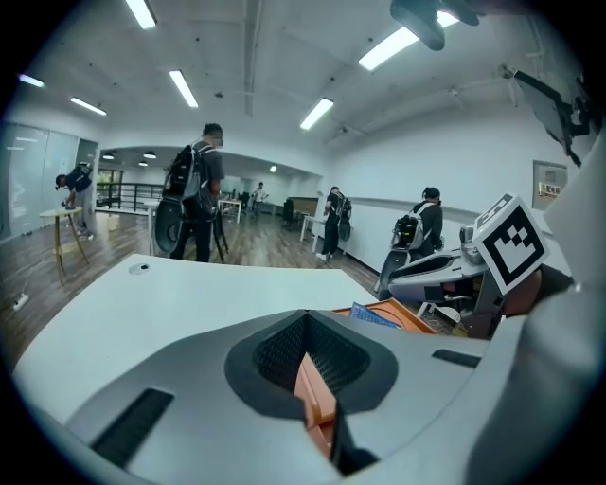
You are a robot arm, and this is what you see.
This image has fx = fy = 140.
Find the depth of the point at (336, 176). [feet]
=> 13.5ft
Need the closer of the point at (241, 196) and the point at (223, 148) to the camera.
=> the point at (223, 148)
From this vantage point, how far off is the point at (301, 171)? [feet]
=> 17.0ft
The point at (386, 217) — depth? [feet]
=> 8.4ft
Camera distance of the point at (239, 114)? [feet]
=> 10.0ft
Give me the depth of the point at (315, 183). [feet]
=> 16.7ft
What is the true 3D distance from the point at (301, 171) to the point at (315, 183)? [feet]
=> 2.5ft
